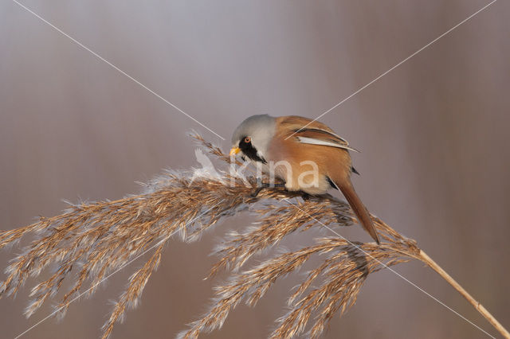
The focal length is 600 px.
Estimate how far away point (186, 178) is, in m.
0.343
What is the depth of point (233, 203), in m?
0.349
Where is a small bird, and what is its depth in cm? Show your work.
Location: (302, 157)
Opposite edges: (243, 121), (378, 237)
Apparent span = sqrt((378 - 243)^2 + (237 - 121)^2) = 178 px
Actual span: about 12.0 cm
Distance = focal length * actual span / apparent span = 600 * 12.0 / 178 = 40.4 cm
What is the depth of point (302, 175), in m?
0.392
